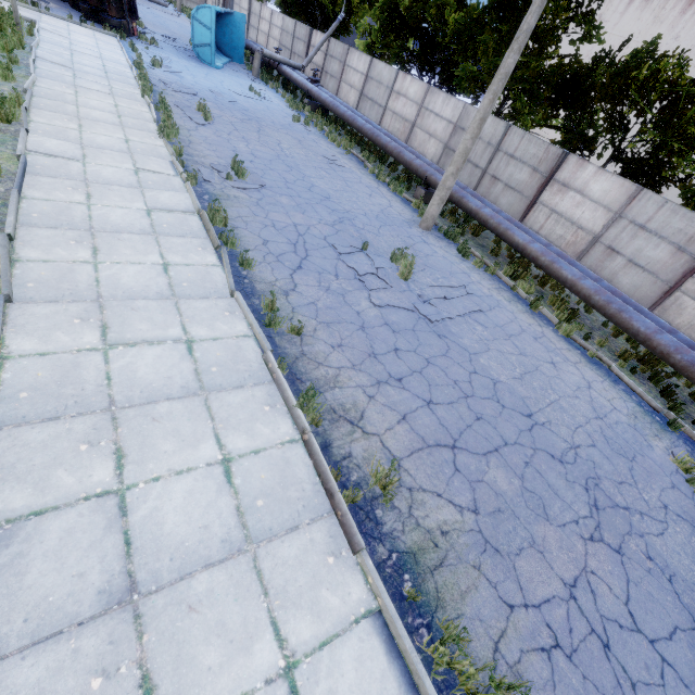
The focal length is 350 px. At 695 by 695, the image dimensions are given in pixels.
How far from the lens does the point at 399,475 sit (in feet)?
15.4

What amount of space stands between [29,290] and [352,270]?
589 cm

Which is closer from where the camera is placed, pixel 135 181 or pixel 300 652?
pixel 300 652

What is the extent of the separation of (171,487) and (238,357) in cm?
206

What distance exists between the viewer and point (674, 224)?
10.7 metres

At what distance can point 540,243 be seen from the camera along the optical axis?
12.1 m

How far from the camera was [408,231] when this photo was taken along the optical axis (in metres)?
11.9

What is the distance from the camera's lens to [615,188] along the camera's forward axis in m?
11.8

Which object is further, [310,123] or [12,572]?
[310,123]

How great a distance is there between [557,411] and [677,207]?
8.81 metres

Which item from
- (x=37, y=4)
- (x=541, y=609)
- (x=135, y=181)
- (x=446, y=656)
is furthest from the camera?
(x=37, y=4)

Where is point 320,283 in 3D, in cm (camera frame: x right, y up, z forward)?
(-58, 137, 752)

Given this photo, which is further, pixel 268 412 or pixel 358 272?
pixel 358 272

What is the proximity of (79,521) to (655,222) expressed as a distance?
1563 centimetres

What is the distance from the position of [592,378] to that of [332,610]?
8.37m

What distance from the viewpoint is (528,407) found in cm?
681

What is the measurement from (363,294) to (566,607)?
606 cm

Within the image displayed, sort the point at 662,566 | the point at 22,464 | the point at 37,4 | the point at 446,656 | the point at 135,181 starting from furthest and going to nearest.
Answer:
the point at 37,4, the point at 135,181, the point at 662,566, the point at 22,464, the point at 446,656

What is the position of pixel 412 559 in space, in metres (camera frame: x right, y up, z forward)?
(0.73, -2.40, 3.93)

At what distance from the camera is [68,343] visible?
14.5ft

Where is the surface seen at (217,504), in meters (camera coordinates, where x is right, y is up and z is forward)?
(-1.37, -1.65, 3.66)

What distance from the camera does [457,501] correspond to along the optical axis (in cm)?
470

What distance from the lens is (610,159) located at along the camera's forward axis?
15.4m
